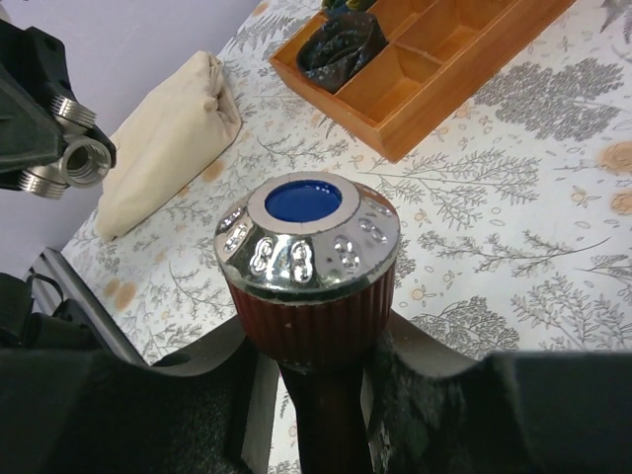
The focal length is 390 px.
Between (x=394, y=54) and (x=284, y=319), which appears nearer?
(x=284, y=319)

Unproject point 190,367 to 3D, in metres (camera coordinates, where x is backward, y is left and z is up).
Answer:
(-0.071, 0.024, -0.023)

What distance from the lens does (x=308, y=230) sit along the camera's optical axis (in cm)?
6.8

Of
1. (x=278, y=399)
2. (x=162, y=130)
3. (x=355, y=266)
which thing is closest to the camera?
(x=355, y=266)

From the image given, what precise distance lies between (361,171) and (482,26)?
0.196 meters

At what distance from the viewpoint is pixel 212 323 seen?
0.099 meters

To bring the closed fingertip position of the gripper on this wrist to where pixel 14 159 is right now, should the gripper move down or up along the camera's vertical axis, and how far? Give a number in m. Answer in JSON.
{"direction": "up", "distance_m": 0.059}

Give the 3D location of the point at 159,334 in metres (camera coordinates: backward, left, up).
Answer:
(-0.427, 0.178, -0.103)

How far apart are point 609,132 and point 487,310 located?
6.55 inches

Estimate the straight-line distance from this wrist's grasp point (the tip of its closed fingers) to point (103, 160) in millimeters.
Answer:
142

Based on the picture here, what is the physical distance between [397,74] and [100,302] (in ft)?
1.556

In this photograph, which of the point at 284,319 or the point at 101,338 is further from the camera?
the point at 101,338

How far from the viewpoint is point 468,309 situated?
10.88 inches

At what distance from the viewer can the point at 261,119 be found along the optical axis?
541mm

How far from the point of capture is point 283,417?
1.005 feet

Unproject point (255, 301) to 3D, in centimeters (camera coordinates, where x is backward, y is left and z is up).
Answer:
(-6.8, 1.1, -1.1)

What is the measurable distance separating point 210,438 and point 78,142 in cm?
18.2

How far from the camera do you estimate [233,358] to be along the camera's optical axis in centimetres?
8.7

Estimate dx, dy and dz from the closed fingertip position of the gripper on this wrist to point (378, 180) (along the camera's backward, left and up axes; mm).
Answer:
(-229, -59, 79)

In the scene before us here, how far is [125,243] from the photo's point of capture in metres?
0.559

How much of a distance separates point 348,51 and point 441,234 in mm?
255

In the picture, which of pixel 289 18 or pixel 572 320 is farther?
pixel 289 18

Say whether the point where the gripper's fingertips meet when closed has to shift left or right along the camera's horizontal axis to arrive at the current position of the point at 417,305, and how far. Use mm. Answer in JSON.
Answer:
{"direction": "right", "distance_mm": 76}

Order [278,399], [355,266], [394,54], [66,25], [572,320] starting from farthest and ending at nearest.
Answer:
[66,25], [394,54], [278,399], [572,320], [355,266]

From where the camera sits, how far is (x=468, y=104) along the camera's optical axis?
370 mm

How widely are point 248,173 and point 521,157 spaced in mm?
313

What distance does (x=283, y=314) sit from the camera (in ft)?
0.221
